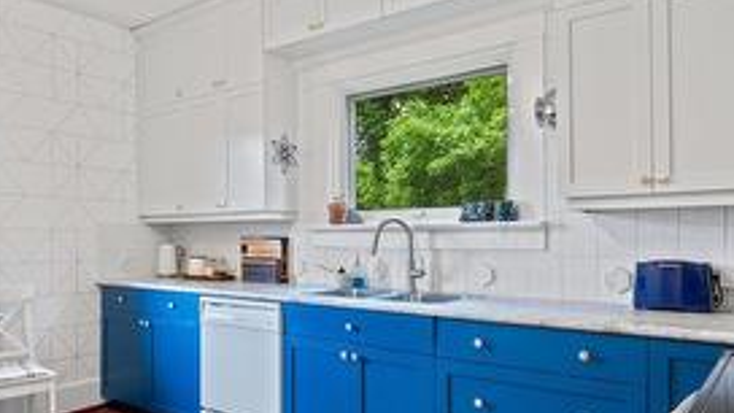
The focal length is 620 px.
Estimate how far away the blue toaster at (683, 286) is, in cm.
222.3
